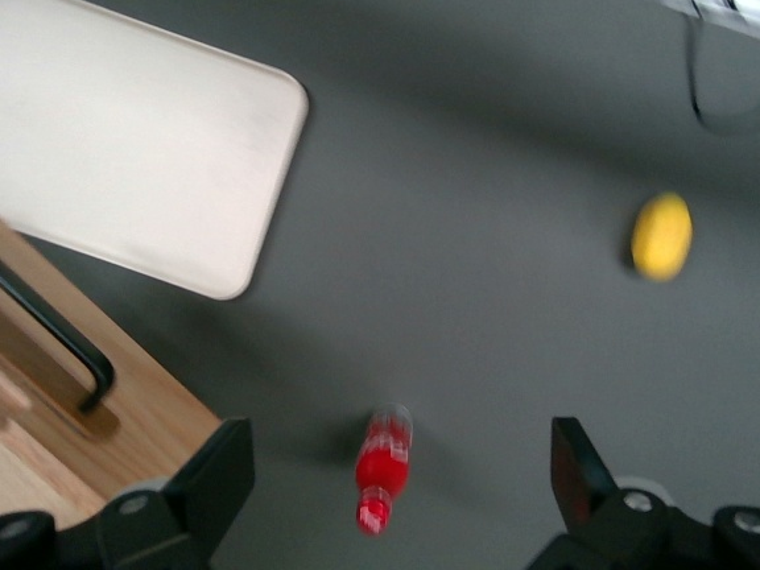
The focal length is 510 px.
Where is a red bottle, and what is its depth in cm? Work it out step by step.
Pixel: (379, 471)
Endpoints: (355, 468), (409, 472)
Size in the image = sqrt((409 - 355)^2 + (472 - 468)^2) = 54 px
Real size ≈ 5.2 cm
Distance = focal length * real size / size in the image = 510 * 5.2 / 54 = 49.1 cm
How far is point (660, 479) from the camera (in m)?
0.614
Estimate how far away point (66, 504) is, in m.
0.246
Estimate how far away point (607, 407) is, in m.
0.607
